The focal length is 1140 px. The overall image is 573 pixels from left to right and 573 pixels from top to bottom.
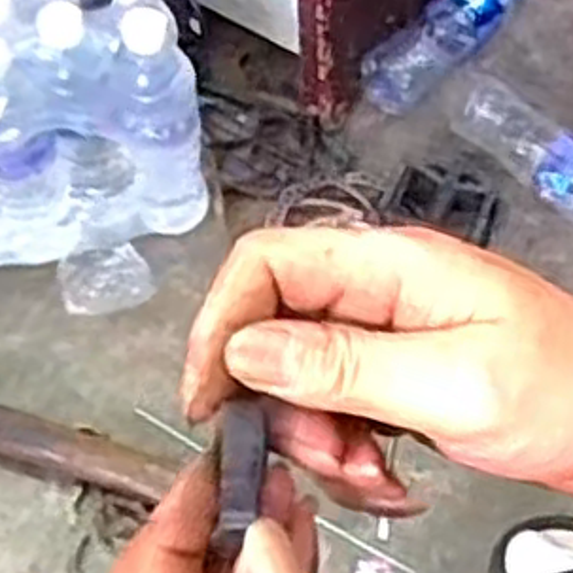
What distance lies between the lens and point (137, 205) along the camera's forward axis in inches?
38.50

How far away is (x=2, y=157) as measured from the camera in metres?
0.89

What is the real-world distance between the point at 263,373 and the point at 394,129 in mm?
806

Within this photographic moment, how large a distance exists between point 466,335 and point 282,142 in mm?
779

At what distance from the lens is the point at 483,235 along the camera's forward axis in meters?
1.01

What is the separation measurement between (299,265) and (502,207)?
72.7 centimetres

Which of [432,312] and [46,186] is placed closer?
[432,312]

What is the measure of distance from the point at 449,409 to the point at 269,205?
724mm

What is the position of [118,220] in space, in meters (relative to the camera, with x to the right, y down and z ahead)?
(-0.142, -0.057, 0.986)

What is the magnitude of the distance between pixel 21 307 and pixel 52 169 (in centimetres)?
11.9

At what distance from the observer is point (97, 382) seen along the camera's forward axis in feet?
3.04

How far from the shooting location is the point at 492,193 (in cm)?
100.4

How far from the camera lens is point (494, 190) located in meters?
1.00

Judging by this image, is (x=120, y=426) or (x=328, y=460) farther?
(x=120, y=426)

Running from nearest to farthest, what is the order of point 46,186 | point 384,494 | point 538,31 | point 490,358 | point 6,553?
point 490,358 → point 384,494 → point 6,553 → point 46,186 → point 538,31

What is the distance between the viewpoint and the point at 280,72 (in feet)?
3.65

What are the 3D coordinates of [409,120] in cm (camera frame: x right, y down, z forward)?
(11.8, -16.1, 108.9)

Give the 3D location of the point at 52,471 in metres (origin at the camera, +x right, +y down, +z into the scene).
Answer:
(-0.170, 0.134, 0.863)

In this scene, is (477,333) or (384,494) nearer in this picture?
(477,333)

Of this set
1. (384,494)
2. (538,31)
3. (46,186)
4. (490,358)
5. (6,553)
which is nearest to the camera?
(490,358)

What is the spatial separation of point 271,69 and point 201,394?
84.9cm

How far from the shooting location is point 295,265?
310mm

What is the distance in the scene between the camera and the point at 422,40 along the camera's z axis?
1103mm
